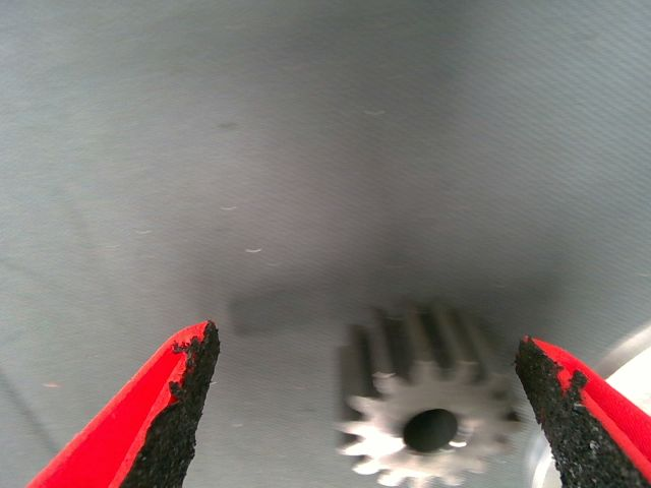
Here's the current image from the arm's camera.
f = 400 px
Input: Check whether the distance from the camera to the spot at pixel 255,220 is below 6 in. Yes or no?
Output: Yes.
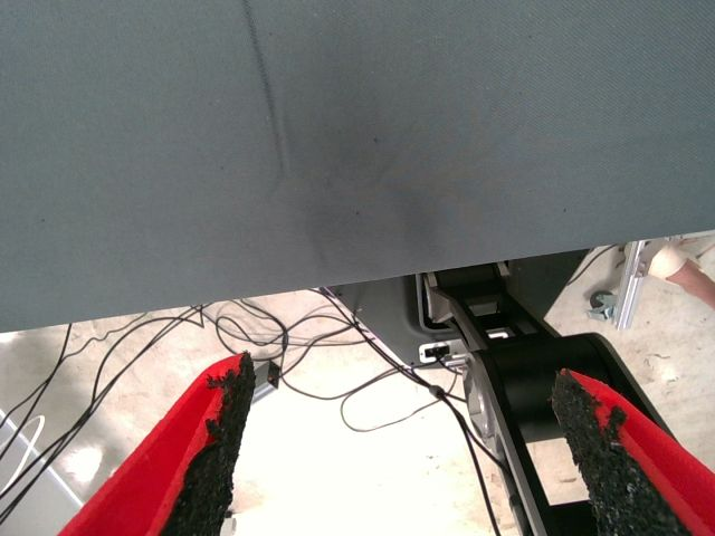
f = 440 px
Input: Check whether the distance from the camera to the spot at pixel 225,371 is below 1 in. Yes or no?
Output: No.
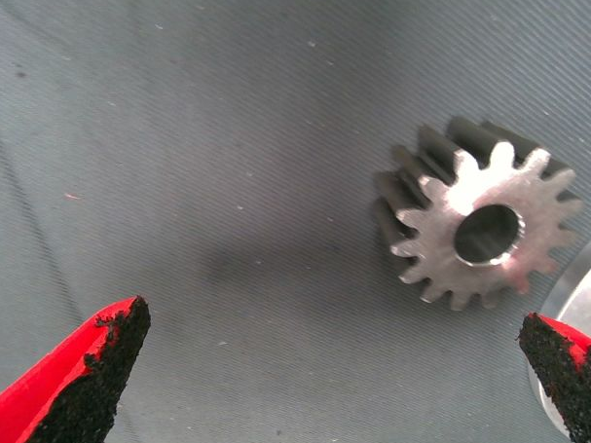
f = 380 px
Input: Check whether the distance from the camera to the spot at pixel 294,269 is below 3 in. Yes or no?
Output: No.
